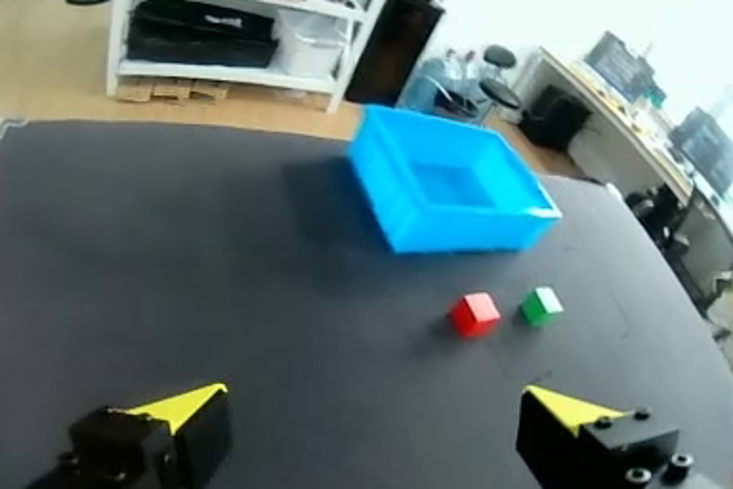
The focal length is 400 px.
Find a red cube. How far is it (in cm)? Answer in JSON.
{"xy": [474, 316], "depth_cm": 35.4}
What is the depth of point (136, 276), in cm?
27.1
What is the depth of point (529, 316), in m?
0.417
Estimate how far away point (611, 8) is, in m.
2.315
